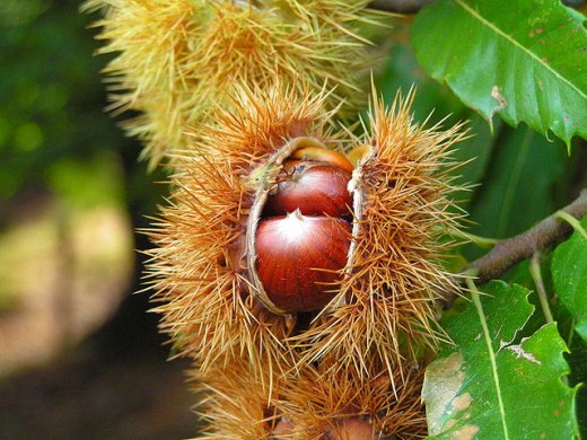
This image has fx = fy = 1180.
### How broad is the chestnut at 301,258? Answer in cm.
2.5 centimetres.

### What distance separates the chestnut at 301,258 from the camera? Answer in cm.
30.0 centimetres.

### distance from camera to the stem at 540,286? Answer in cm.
32.6 centimetres.

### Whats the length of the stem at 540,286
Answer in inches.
0.8 inches.

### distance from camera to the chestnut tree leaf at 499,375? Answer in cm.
30.0 centimetres.

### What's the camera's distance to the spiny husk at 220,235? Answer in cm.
30.8 centimetres.

